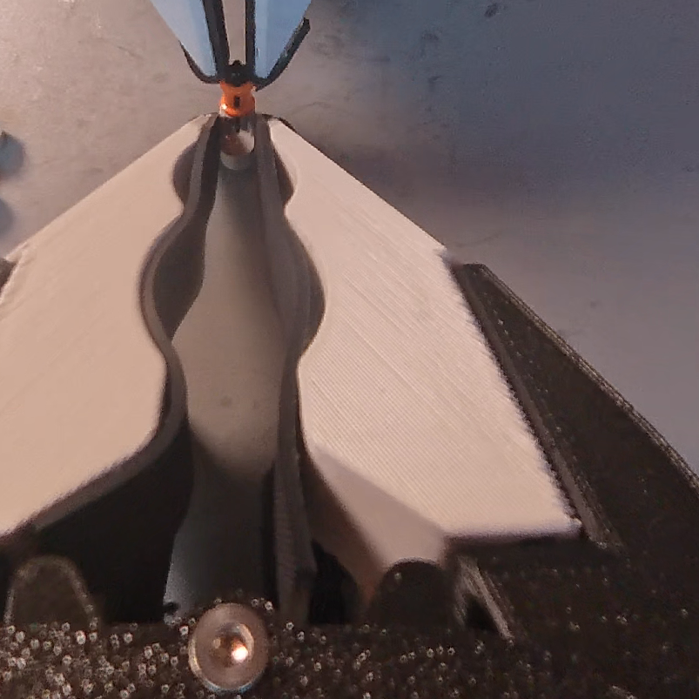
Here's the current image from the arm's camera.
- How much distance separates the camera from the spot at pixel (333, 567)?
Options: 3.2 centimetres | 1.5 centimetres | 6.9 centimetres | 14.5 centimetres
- 14.5 centimetres
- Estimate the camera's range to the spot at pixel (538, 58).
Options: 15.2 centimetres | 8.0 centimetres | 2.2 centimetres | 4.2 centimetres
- 15.2 centimetres
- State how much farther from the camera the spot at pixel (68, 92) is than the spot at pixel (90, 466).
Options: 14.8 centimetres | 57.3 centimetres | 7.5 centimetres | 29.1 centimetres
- 7.5 centimetres
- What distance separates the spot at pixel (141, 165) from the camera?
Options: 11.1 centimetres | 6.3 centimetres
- 11.1 centimetres
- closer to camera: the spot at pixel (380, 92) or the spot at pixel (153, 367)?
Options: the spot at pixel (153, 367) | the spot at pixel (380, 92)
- the spot at pixel (153, 367)
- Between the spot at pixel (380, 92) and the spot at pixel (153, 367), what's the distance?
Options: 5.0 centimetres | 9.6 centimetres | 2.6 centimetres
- 9.6 centimetres
